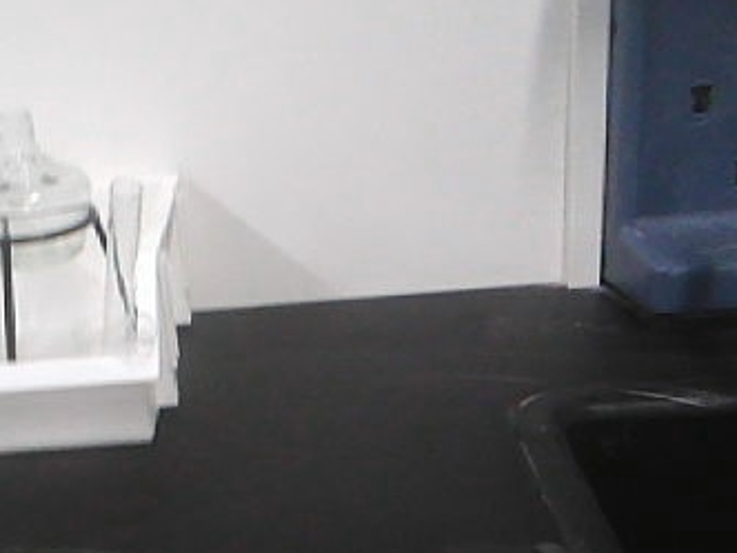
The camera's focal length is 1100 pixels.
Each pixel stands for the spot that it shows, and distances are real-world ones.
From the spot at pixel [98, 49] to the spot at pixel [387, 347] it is 11.6 inches.
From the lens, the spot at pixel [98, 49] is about 30.6 inches away.
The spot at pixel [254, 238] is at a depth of 32.9 inches.
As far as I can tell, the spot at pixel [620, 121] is 31.4 inches from the camera.
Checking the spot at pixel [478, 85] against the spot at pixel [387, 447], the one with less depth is the spot at pixel [387, 447].
